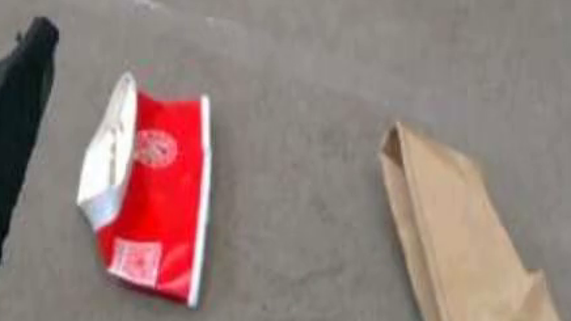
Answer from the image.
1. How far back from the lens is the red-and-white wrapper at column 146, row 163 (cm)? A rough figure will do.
approx. 53cm
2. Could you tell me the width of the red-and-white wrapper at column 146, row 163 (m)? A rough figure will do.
approx. 0.10m
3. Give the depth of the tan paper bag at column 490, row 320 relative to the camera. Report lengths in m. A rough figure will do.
approx. 0.44m
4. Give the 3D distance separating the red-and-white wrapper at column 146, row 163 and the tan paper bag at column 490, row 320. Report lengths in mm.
approx. 279mm
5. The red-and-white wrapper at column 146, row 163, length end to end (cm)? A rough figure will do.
approx. 15cm
